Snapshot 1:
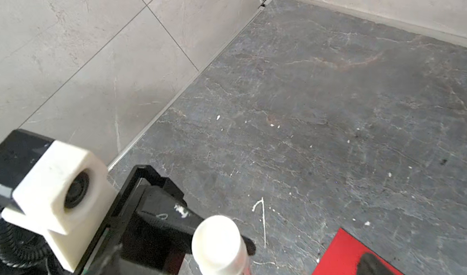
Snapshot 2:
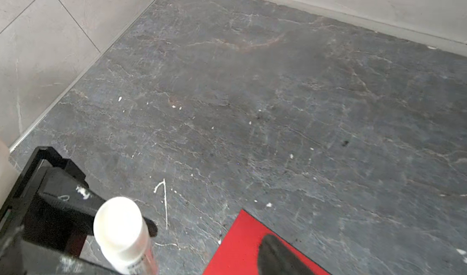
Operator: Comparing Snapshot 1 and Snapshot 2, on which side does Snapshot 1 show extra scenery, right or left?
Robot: left
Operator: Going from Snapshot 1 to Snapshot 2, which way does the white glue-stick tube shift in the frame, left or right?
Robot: left
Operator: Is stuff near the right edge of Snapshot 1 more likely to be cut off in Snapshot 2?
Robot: no
